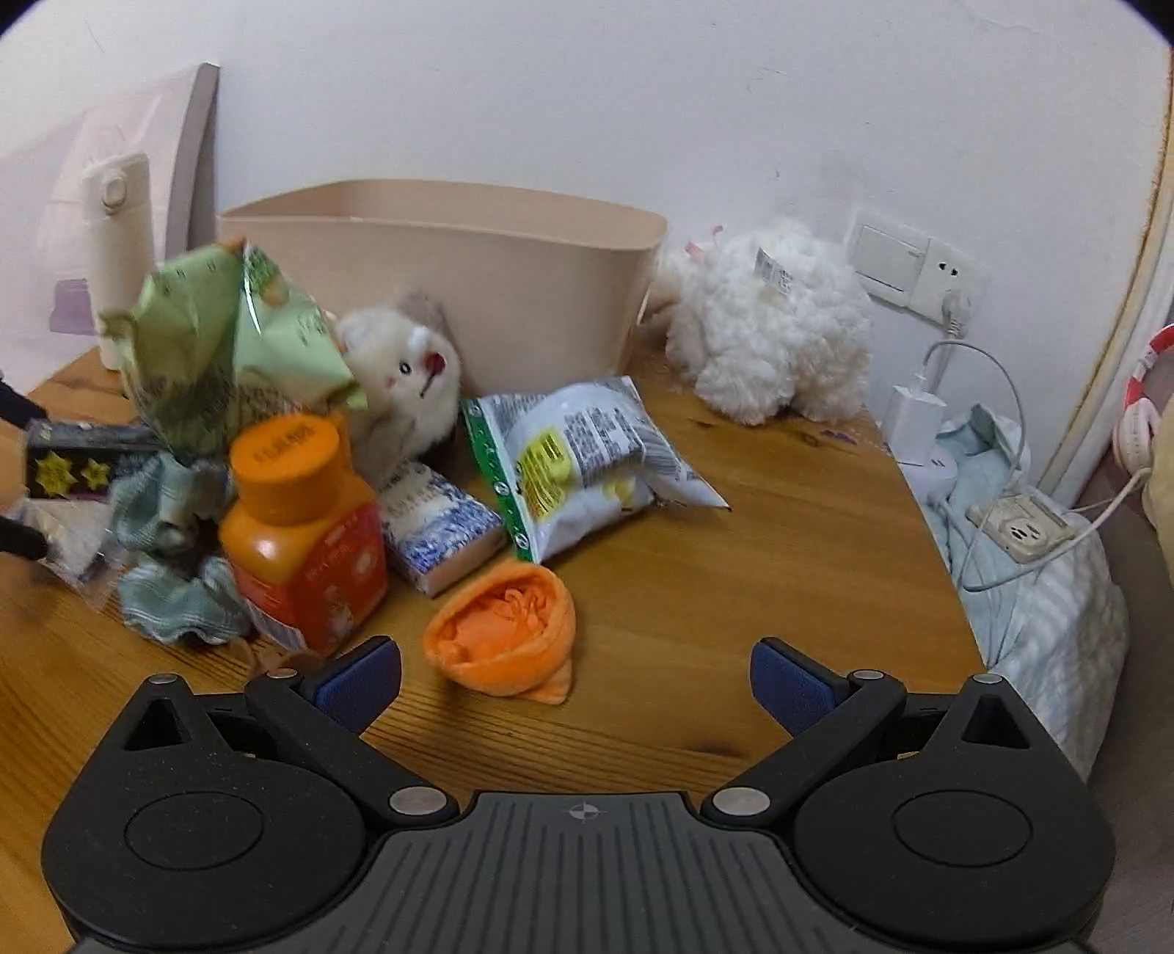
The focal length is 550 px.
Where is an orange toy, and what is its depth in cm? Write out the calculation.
Location: (503, 637)
Endpoints: (433, 617), (573, 639)
Span in pixels = √((573 − 433)² + (639 − 617)²) = 142 px
Real span ≈ 5.0 cm
Distance from the camera = focal length × real span ÷ span in pixels = 550 × 5.0 ÷ 142 = 19.4 cm
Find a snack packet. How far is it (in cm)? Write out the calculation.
Location: (577, 459)
Endpoints: (572, 385), (613, 522)
Span in pixels = √((613 − 572)² + (522 − 385)²) = 143 px
Real span ≈ 6.6 cm
Distance from the camera = focal length × real span ÷ span in pixels = 550 × 6.6 ÷ 143 = 25.4 cm
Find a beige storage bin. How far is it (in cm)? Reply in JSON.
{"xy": [540, 279], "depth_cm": 25.2}
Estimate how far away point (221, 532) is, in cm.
15.3
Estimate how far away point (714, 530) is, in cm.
28.3
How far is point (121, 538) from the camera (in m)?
0.15
